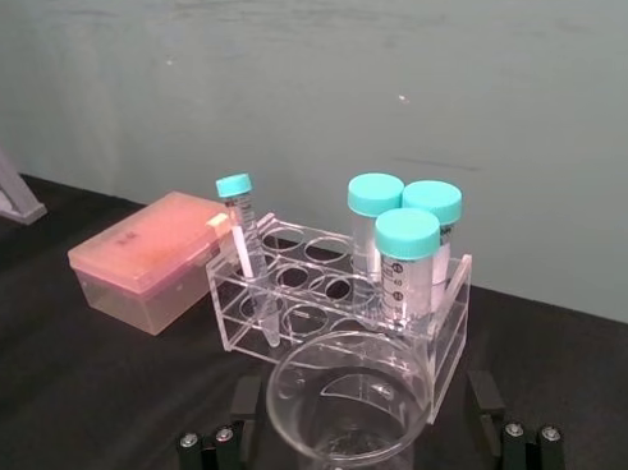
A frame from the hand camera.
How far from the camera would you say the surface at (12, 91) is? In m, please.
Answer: The camera is 1.094 m from the surface at (12, 91).
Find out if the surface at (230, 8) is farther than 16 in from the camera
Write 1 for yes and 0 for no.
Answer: 1
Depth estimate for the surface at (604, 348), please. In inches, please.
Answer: About 13.4 in.
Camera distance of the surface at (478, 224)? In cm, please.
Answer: Close to 69.3 cm.
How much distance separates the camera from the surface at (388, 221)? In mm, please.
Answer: 269 mm.
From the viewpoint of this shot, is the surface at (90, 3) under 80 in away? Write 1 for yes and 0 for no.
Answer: 1
